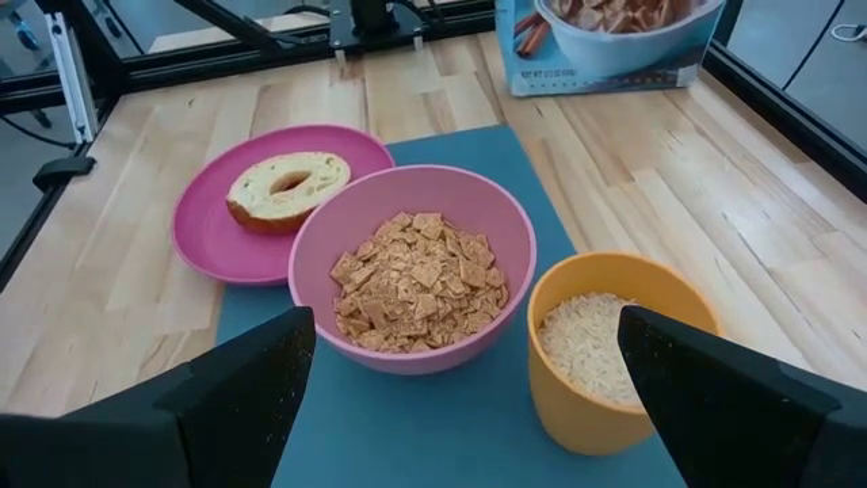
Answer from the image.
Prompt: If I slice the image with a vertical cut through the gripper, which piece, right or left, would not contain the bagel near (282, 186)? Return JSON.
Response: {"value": "right"}

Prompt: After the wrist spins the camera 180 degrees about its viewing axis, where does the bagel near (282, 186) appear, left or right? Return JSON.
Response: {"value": "right"}

